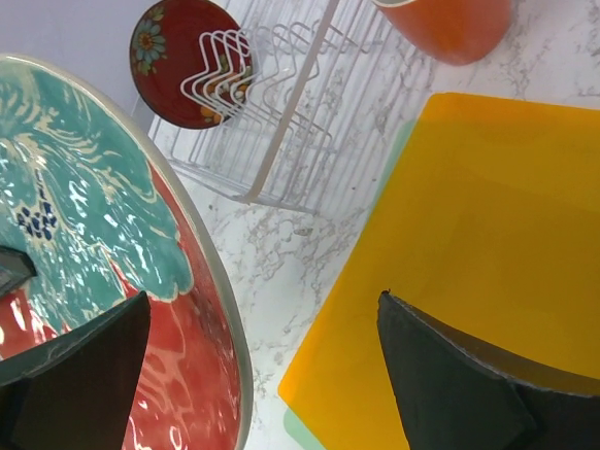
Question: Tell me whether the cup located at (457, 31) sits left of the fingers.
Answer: nope

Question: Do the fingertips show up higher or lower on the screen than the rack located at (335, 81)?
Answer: lower

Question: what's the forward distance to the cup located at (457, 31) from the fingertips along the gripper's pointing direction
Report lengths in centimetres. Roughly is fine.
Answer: roughly 23 centimetres

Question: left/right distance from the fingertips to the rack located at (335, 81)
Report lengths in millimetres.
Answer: 79 millimetres to the right

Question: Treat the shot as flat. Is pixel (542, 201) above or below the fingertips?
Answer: above

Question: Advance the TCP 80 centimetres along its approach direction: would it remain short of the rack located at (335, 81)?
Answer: nope

